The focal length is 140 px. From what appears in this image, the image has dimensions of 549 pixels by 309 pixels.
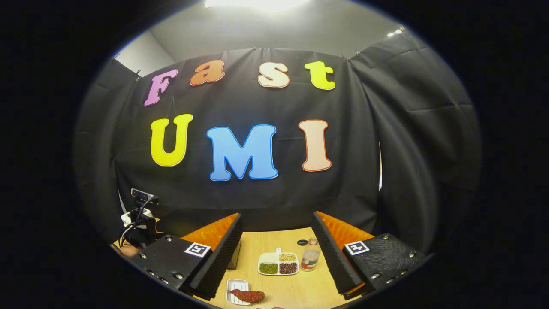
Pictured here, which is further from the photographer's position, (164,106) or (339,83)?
(339,83)

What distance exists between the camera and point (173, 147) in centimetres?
58.9

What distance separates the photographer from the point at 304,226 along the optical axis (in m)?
0.666

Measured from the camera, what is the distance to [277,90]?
665mm

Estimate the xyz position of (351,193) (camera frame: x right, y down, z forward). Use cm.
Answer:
(44.2, 23.6, 67.6)

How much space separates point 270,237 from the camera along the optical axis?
1.907ft

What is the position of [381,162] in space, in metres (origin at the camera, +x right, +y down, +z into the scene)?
(0.638, 0.036, 0.641)

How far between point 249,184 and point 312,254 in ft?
1.473

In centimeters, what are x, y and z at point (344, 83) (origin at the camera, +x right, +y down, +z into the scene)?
(46.9, -56.8, 71.5)

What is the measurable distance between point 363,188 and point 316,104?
612 millimetres

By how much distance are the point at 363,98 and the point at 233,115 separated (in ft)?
2.673

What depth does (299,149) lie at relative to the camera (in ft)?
2.204

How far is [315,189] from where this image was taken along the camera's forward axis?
2.221ft

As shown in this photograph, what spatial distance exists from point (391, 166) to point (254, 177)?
0.740 meters

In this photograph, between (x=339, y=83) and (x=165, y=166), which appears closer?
(x=165, y=166)

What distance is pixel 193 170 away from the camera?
0.608m

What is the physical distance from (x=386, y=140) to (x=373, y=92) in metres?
0.374

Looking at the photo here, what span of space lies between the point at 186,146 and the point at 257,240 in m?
0.646

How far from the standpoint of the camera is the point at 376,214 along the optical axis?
621mm

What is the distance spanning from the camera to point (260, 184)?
0.649 meters
